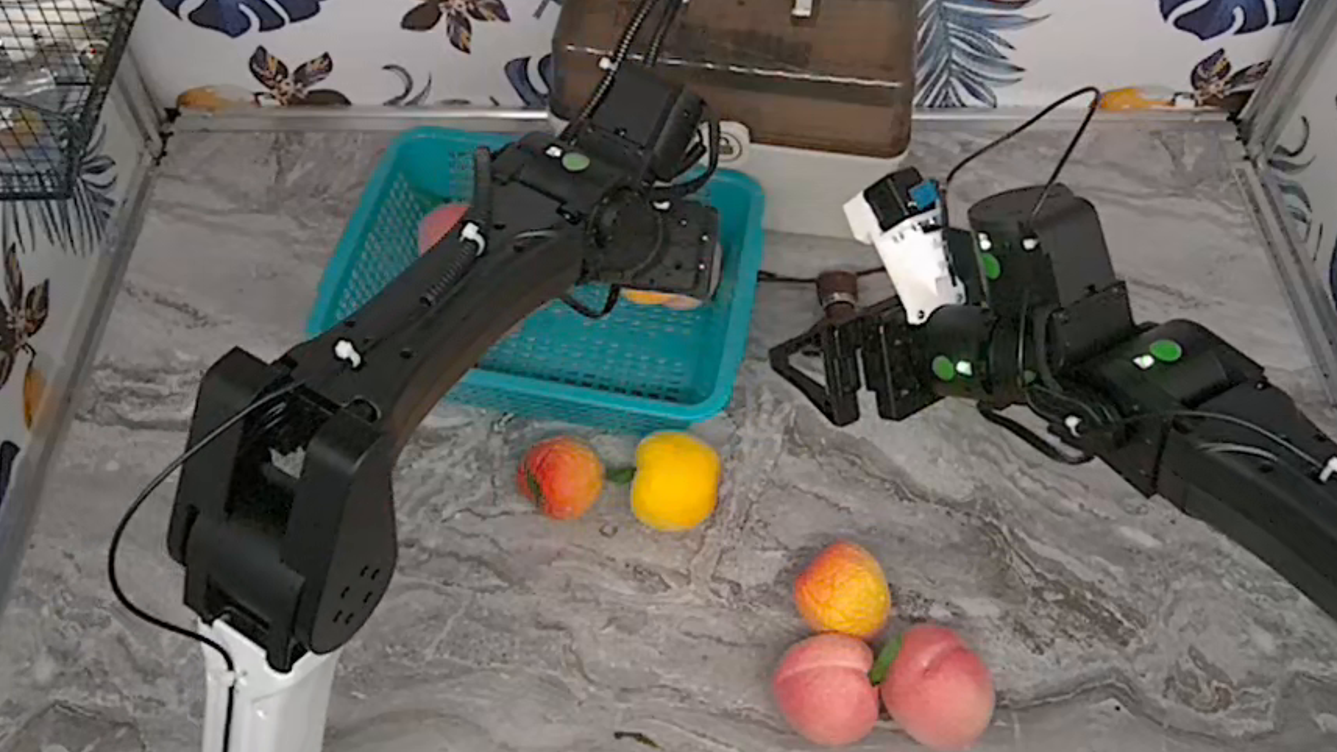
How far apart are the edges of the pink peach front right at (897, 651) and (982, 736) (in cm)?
8.1
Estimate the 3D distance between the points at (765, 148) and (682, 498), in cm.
32.4
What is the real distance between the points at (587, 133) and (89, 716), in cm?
57.6
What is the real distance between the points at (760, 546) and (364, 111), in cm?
66.5
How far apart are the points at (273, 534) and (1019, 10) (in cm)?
92.4
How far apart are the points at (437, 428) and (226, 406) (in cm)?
48.8
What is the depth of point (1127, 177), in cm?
119.5
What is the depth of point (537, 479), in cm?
91.5
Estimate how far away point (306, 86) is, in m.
1.265
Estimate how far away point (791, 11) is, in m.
1.027
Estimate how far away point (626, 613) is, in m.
0.906
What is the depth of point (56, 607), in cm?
91.1
